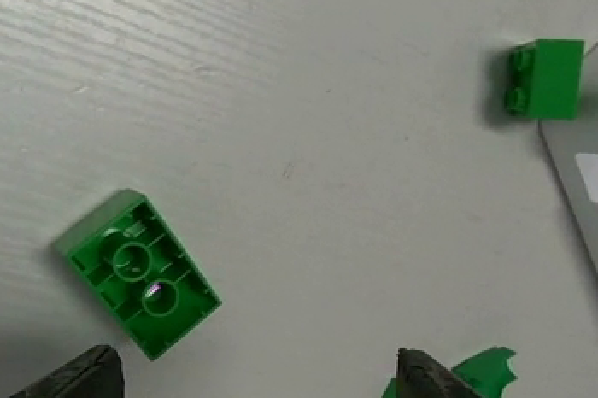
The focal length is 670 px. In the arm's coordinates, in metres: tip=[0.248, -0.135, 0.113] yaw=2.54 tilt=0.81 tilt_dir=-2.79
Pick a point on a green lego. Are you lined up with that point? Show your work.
Green lego: at (120, 248)
Spot straight below the gripper: (134, 285)
Gap right in the picture ≈ -0.004 m
Gap up in the picture ≈ 0.013 m
Picture right, in the arm's axes = (cos(yaw), sin(yaw)) = (cos(2.54), sin(2.54)) = (-0.824, 0.566)
Picture up, in the arm's axes = (-sin(yaw), cos(yaw)) = (-0.566, -0.824)
Move = gap right × picture right + gap up × picture up = -0.004 × (-0.824, 0.566) + 0.013 × (-0.566, -0.824) = (-0.004, -0.013) m
Target = tip + move = (0.248, -0.135) + (-0.004, -0.013) = (0.244, -0.148) m
Distance to move = √((-0.004)² + (-0.013)²) = 0.014 m
Lined up (within 0.02 m)? 0.014 < 0.02, so yes
